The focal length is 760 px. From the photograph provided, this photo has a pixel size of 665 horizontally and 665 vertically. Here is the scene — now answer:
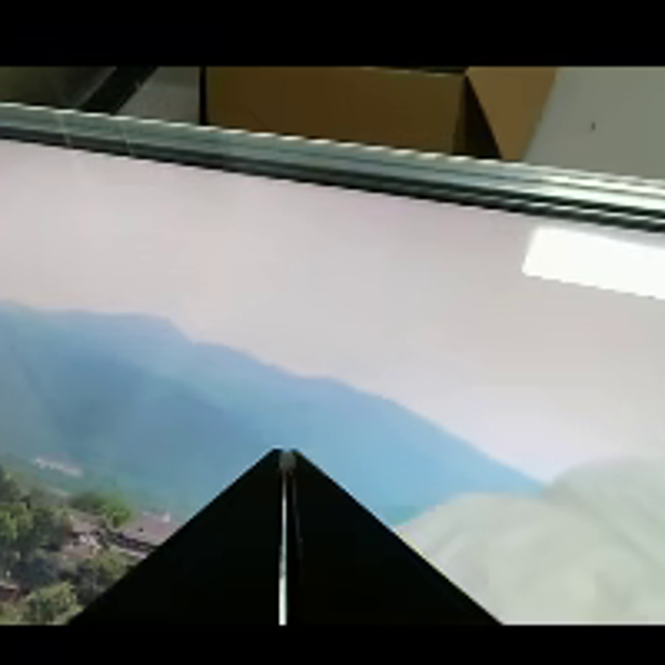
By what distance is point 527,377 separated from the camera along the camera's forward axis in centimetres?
77.1

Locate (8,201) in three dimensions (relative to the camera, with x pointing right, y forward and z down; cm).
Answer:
(-45.7, 106.3, -18.6)

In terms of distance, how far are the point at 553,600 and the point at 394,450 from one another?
0.629 ft

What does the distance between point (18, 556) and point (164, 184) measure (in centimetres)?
57.2

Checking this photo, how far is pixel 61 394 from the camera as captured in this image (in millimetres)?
799

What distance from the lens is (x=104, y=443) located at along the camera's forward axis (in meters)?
0.75

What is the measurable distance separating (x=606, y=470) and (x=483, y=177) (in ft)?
1.43

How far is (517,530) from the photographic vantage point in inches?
25.36

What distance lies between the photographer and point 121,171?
1.09 metres

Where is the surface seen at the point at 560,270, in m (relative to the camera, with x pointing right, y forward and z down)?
(0.253, 0.879, -0.068)

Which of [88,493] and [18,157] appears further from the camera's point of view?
[18,157]

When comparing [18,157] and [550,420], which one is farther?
[18,157]

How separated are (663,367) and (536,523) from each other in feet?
0.76

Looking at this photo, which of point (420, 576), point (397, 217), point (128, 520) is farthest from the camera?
point (397, 217)

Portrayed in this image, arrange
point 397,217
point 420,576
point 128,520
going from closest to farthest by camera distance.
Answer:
point 420,576 → point 128,520 → point 397,217

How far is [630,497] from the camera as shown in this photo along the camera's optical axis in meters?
0.67

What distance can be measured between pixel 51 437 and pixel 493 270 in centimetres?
51.7

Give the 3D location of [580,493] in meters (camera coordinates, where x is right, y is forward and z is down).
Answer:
(0.214, 0.668, 0.140)

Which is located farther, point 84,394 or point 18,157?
point 18,157

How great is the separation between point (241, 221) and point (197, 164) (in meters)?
0.16

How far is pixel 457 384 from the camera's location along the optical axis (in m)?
0.77

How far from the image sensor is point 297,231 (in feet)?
3.16

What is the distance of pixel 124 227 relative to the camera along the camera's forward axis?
997 millimetres
